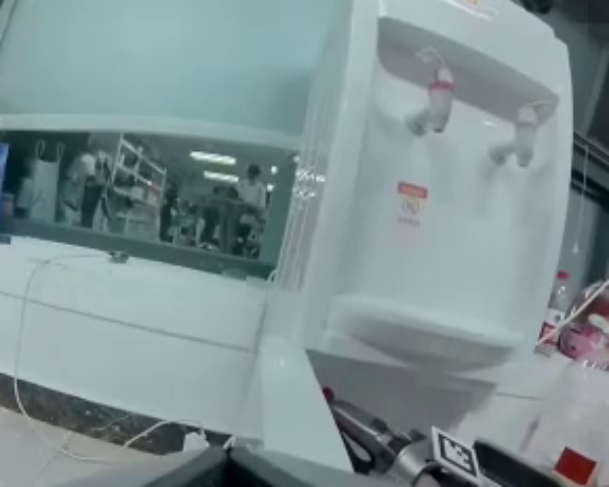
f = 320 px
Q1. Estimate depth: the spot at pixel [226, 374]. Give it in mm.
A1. 551 millimetres

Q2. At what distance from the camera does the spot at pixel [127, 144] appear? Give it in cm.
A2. 88.4 centimetres

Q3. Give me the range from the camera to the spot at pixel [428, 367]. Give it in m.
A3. 0.309 metres

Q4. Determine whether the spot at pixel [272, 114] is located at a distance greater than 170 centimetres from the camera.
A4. no

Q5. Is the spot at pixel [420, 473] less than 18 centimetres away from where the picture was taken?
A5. no

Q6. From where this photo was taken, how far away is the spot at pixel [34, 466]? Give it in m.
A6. 0.359 metres

